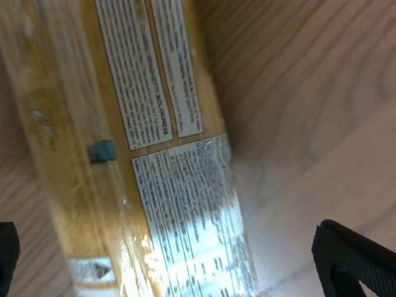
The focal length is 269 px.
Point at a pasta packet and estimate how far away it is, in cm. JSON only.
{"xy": [147, 124], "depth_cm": 10.4}
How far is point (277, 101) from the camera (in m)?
0.140
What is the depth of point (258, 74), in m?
0.138
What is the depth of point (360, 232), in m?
0.151
